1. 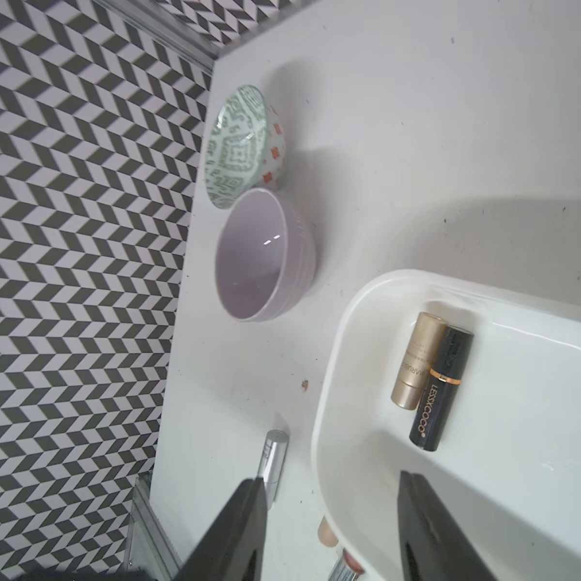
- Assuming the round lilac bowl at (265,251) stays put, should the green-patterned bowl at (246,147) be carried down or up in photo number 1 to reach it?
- down
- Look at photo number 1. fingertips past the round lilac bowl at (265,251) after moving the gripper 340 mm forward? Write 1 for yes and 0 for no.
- 1
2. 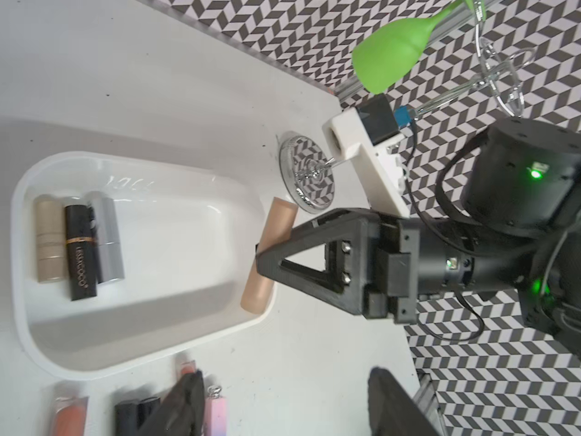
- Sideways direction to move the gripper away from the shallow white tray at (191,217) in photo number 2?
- right
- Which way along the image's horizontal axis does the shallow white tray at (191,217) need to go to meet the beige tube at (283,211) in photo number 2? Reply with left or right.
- right
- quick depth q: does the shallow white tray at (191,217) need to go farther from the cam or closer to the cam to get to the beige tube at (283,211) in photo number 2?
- closer
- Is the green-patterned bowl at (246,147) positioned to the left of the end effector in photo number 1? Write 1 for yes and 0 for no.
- 1
